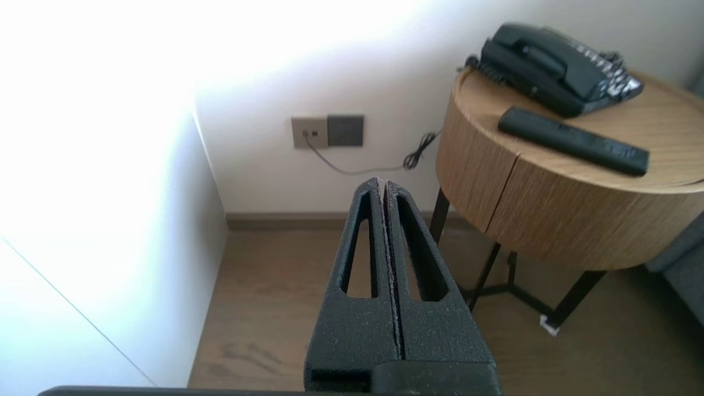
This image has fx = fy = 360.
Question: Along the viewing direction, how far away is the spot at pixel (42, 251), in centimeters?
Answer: around 40.5 centimeters

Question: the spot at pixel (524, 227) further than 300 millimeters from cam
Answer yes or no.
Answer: yes

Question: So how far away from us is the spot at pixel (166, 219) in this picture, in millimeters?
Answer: around 700 millimeters

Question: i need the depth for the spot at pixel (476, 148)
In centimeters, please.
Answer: around 50.8 centimeters

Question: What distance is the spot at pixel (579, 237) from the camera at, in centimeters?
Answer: around 47.2 centimeters

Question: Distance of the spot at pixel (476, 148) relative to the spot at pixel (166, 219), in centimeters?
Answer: around 58.1 centimeters

